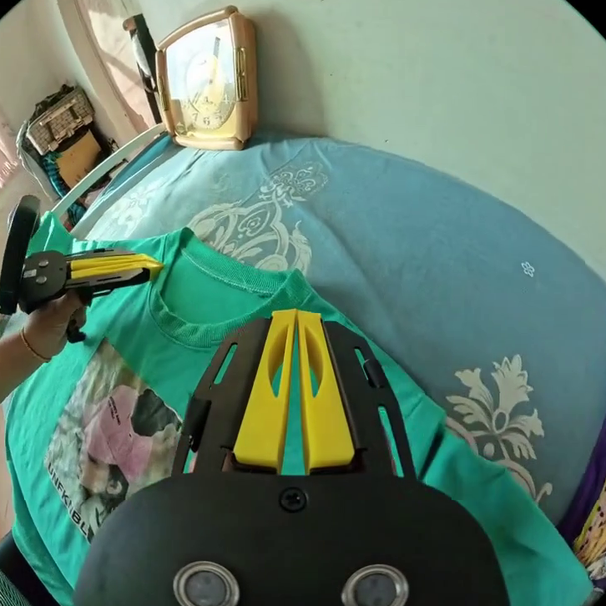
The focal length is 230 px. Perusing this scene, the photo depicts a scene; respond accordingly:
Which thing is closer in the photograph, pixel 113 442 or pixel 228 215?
pixel 113 442

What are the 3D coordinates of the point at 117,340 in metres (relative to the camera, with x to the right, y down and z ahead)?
(-0.249, 0.046, 0.250)

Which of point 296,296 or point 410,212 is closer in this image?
point 296,296

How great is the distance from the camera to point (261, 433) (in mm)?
61

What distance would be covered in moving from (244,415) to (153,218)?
1.516 feet

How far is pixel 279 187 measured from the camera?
0.349 m

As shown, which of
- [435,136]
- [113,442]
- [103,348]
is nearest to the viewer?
[113,442]

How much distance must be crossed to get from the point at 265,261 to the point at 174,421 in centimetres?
20.5

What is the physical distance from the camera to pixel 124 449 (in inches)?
7.00

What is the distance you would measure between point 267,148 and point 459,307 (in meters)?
0.457

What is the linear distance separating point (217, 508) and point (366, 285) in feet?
0.757

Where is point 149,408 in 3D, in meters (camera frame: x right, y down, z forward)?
(-0.164, 0.112, 0.201)

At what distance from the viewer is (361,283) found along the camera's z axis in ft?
0.798

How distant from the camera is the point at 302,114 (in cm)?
42.0

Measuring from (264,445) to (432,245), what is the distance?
0.931 ft

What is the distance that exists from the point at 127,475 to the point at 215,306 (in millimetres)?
222

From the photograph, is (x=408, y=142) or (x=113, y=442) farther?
(x=408, y=142)

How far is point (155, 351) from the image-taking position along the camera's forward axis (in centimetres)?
23.4

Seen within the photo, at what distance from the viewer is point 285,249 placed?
11.10 inches

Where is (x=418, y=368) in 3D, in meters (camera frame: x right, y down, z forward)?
(0.106, 0.058, 0.193)

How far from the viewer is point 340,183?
33.7 centimetres

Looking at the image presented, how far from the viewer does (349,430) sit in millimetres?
65

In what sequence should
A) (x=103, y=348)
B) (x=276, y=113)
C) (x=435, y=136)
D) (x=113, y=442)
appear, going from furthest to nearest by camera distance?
(x=276, y=113), (x=435, y=136), (x=103, y=348), (x=113, y=442)
